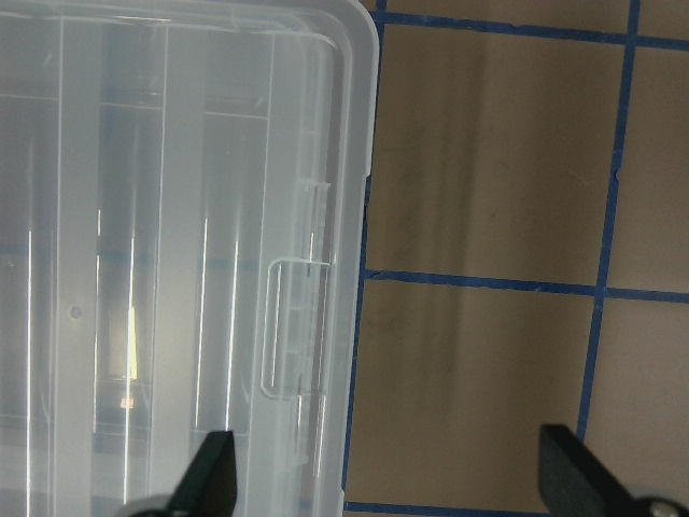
Find the distance between the spot at pixel (543, 493) and the camera. (in m) Digits only.
0.143
Tell me the distance from the viewpoint to the spot at pixel (602, 322). (in m) Digits only.
0.493
The spot at pixel (321, 486) and the spot at pixel (446, 210): how much farther off is the second one? (in m) Digits only.
0.153
What's the depth of the spot at pixel (509, 451) in this frame? (in m) Digits only.
0.506
For the log: distance between the spot at pixel (509, 451) and the spot at pixel (321, 486)? (in m) Digits only.
0.261
